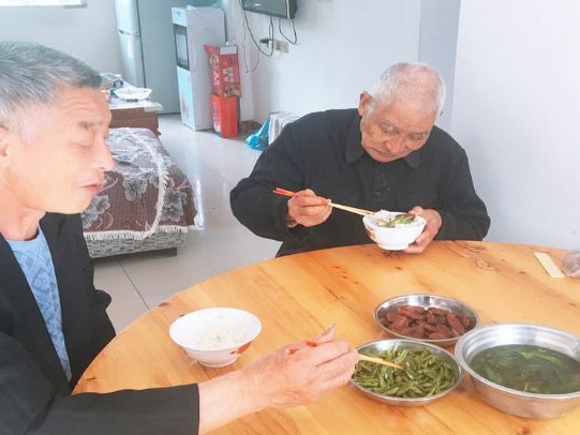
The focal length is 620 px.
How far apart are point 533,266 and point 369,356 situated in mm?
710

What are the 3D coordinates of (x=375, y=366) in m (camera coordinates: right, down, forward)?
(0.16, 0.28, 1.16)

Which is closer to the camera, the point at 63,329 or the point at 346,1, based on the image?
the point at 63,329

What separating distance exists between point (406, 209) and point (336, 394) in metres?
0.98

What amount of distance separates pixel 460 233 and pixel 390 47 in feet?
7.83

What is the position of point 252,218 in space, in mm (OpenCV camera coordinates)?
(-120, 2, 1961)

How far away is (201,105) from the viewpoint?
643 centimetres

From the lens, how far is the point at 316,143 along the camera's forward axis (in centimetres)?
202

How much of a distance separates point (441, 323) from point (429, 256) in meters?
0.40

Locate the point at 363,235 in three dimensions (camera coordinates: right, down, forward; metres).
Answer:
(0.24, 0.06, 2.02)

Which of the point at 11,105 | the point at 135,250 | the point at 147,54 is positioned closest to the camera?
the point at 11,105

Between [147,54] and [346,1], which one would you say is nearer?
[346,1]

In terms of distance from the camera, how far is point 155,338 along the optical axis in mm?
1298

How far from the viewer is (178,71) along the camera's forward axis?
21.7ft

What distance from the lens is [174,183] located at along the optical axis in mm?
3391

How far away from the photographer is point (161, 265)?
3.46m

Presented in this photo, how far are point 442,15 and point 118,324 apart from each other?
2.52 metres

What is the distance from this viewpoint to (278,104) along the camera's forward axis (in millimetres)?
5996

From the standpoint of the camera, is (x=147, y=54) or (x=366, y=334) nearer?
(x=366, y=334)

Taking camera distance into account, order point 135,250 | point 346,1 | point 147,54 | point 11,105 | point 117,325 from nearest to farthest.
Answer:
point 11,105 < point 117,325 < point 135,250 < point 346,1 < point 147,54

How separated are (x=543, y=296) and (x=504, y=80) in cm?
86

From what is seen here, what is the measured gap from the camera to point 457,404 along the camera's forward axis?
1.10m

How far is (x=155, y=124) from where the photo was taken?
5093 mm
